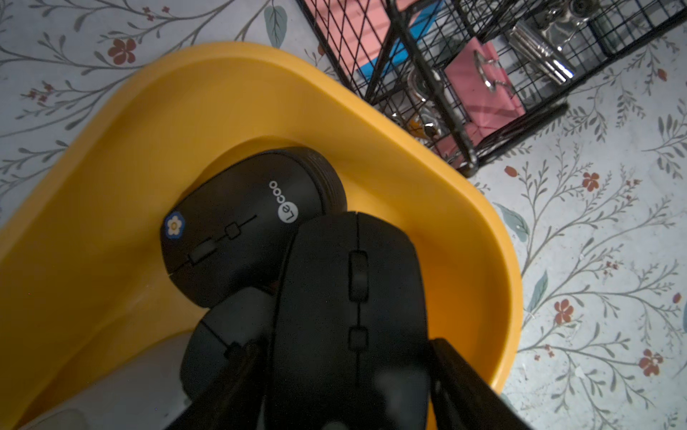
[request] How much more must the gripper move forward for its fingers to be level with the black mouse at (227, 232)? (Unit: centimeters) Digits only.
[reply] 3.1
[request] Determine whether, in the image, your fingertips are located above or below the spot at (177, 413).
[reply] above
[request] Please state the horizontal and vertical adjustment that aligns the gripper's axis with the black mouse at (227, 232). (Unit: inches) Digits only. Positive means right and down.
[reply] [-2.0, -1.3]
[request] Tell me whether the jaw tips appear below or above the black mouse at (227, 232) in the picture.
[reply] below
